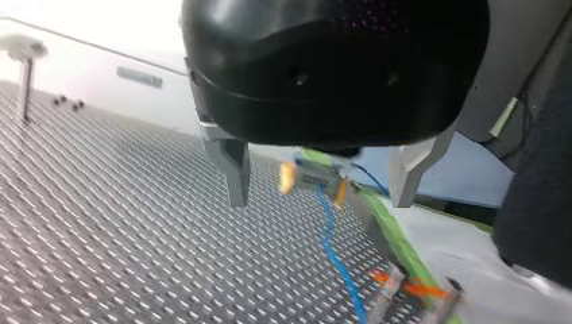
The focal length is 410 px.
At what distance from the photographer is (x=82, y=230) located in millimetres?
396

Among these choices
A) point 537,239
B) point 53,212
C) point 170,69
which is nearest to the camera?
point 53,212

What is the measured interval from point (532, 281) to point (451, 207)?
0.788 ft

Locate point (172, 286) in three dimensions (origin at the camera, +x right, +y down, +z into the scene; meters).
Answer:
(-0.105, 0.099, 0.363)

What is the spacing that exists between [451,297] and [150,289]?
26.6cm

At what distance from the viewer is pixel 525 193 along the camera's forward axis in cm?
78.6

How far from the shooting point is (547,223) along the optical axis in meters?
0.752

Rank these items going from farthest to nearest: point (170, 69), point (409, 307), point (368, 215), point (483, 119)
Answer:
point (483, 119) → point (170, 69) → point (368, 215) → point (409, 307)

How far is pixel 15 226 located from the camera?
0.367m

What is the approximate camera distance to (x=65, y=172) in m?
0.486

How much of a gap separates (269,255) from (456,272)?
1.034 feet

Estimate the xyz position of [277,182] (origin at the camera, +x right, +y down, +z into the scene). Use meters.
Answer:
(-0.023, 0.014, 0.696)

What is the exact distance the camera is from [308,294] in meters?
0.421

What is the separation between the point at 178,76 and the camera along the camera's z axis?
1145 millimetres

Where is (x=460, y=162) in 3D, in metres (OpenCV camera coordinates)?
(0.459, -0.033, 1.110)

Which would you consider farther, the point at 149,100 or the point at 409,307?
the point at 149,100

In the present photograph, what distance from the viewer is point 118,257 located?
376mm

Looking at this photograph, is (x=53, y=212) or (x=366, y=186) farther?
(x=366, y=186)

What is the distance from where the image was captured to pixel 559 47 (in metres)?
1.110

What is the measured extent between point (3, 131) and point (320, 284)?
0.443 m

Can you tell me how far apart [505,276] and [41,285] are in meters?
0.685

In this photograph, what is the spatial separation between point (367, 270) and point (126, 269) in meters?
0.287

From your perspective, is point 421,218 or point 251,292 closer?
point 251,292
